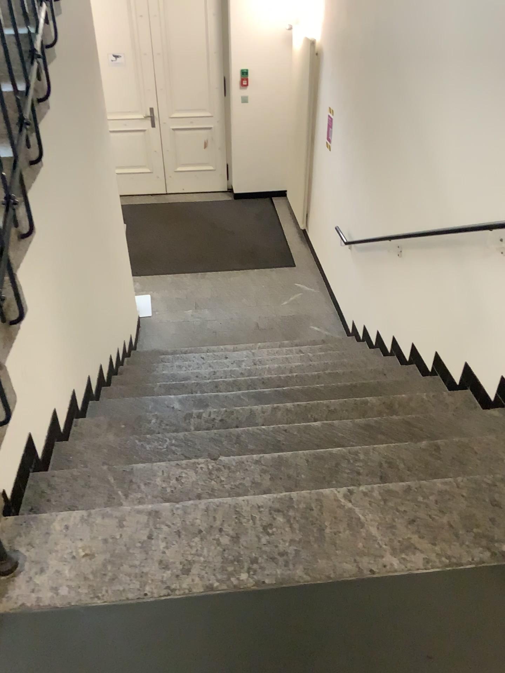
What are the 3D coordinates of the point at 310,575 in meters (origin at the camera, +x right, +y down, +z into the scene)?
(0.16, 0.65, 1.48)

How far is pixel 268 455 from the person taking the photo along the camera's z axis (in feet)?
7.03

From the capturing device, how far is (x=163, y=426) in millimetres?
2553

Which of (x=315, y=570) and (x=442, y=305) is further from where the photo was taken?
(x=442, y=305)

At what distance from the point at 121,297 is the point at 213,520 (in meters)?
2.56

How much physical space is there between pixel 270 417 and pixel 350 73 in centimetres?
322

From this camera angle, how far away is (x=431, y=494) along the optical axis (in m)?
1.75

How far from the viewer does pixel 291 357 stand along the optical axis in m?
4.14

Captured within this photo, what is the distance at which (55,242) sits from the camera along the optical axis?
2.36 meters

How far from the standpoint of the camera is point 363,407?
2.71 meters

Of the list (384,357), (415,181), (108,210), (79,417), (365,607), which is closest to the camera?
(365,607)

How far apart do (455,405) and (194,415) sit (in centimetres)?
125

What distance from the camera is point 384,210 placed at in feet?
12.6

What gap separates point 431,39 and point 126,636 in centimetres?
303

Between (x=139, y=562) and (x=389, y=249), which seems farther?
(x=389, y=249)

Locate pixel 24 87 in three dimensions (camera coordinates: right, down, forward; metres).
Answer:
(-0.81, -0.86, 1.98)

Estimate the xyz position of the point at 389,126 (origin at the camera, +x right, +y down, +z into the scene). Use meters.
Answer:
(0.91, -1.34, 3.68)

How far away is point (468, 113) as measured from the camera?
2617mm

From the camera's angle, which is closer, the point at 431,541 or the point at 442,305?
the point at 431,541

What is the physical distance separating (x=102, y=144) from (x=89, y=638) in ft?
10.2

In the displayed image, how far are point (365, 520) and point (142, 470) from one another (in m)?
0.84

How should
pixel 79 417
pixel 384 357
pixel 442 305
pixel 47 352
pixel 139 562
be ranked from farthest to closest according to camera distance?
pixel 384 357, pixel 442 305, pixel 79 417, pixel 47 352, pixel 139 562

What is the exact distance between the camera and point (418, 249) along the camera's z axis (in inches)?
132
